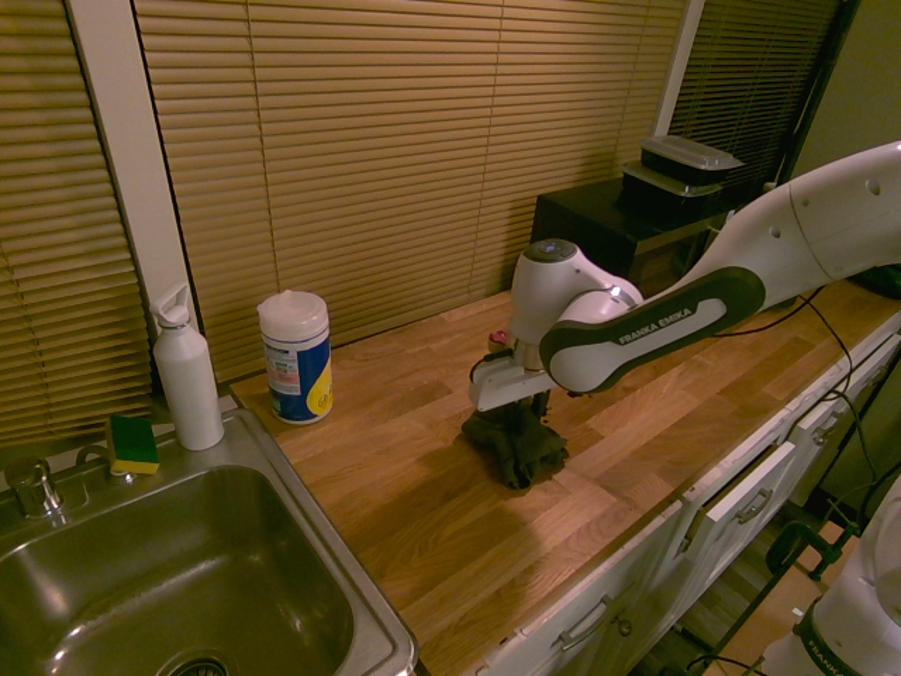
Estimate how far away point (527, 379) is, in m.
0.850
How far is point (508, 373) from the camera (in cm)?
82.3
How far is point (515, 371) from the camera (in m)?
0.826
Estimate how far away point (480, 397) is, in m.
0.832
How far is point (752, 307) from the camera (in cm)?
55.4
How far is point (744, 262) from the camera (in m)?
0.550
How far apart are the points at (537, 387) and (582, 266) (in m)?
0.233
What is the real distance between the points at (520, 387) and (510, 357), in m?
0.060
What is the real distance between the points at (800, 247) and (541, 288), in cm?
28.9
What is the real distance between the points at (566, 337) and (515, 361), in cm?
17.9
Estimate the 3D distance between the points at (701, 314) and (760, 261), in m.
0.073
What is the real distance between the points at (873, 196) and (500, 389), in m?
0.498
